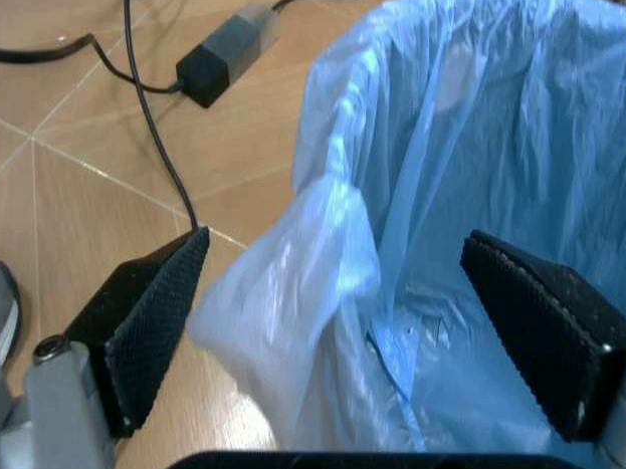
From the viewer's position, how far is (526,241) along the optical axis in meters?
0.211

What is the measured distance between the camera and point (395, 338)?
12.54 inches

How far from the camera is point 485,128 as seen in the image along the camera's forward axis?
18.7 cm

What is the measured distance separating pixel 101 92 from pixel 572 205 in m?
0.521

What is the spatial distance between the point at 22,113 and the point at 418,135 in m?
0.492

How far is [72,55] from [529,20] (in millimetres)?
553

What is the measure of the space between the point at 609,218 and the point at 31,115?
22.90 inches

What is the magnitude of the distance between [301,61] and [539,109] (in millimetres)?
389

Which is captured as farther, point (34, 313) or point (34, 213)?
point (34, 213)

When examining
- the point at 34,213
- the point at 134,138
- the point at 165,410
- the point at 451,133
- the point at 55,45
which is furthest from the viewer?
the point at 55,45

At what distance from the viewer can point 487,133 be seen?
189 millimetres

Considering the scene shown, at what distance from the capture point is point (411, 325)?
318 mm

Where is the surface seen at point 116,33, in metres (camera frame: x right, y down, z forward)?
(-0.298, -0.229, 0.488)

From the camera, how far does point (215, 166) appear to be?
0.408m

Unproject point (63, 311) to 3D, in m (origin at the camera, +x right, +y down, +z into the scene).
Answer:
(-0.247, 0.058, 0.317)

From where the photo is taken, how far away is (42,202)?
0.363 meters

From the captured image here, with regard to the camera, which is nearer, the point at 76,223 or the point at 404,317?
the point at 404,317

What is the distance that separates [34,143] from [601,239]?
55.3cm

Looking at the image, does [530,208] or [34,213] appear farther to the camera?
[34,213]

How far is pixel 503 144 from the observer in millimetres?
192

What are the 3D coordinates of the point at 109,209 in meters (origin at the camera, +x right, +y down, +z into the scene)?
(-0.233, -0.022, 0.368)

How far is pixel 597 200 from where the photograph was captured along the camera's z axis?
0.589ft

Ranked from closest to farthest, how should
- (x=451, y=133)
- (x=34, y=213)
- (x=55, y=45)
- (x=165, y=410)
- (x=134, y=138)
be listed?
(x=451, y=133) < (x=165, y=410) < (x=34, y=213) < (x=134, y=138) < (x=55, y=45)
